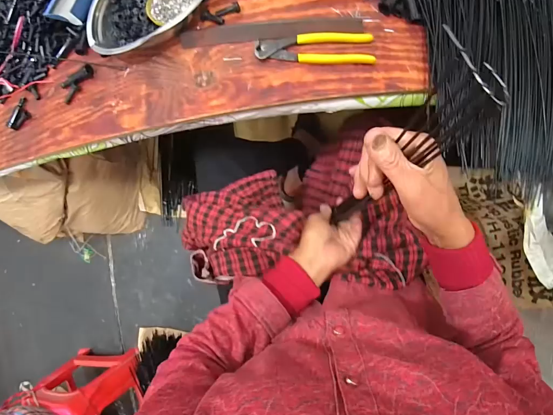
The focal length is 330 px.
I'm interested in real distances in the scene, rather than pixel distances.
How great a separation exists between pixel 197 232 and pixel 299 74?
33.7cm

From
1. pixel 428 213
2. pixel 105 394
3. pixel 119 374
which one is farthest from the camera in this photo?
pixel 119 374

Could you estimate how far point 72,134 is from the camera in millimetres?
460

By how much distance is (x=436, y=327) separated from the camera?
1.403 feet

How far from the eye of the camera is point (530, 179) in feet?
1.272

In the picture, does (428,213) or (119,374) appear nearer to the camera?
(428,213)

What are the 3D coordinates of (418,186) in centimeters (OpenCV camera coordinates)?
(11.4, -1.6, 25.2)

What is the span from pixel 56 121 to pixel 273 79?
15.18 inches

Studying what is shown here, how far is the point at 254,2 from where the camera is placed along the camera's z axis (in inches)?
17.78

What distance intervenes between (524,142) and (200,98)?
0.478 metres

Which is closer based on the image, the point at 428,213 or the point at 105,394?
the point at 428,213

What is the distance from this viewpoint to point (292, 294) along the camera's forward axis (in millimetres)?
417

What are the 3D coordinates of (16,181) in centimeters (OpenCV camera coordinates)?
(-74.9, -7.0, 74.6)

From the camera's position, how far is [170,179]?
4.112ft

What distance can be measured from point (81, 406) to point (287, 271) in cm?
91.9

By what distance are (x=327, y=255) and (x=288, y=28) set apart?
1.071 feet

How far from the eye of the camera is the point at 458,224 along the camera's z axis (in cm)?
26.8

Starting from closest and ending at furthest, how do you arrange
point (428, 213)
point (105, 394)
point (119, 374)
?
point (428, 213)
point (105, 394)
point (119, 374)

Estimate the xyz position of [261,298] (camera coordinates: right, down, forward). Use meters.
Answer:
(-0.018, 0.112, 0.404)

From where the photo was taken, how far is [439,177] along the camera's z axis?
0.860 feet

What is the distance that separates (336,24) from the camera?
1.404 ft

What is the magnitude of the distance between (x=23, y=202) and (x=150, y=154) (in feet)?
1.788
